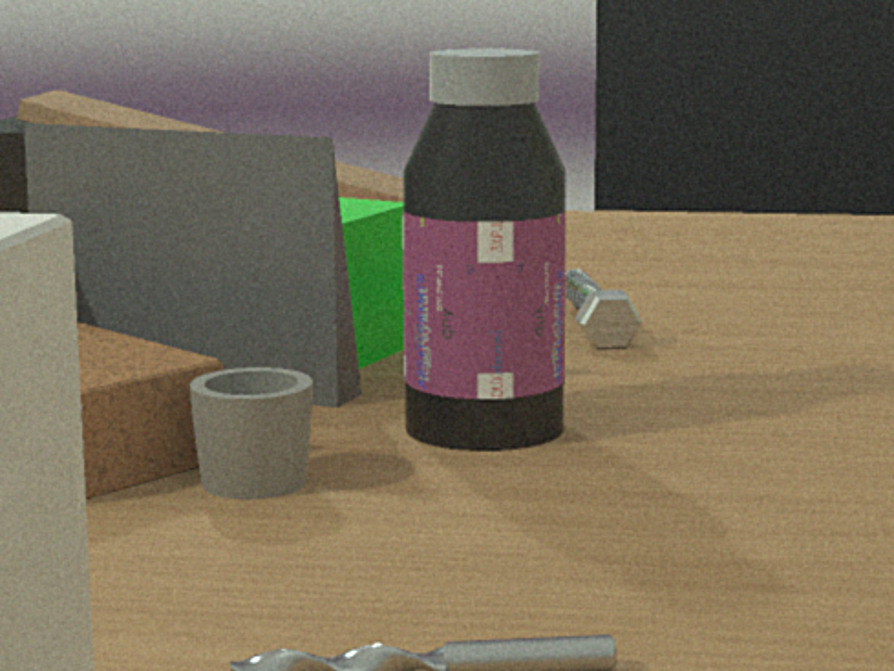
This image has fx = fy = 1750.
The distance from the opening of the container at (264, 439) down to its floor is 0.020 meters.
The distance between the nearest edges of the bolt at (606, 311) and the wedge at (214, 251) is 0.090 meters.
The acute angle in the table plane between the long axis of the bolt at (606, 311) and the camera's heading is 7°.
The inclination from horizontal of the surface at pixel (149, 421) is 90°.
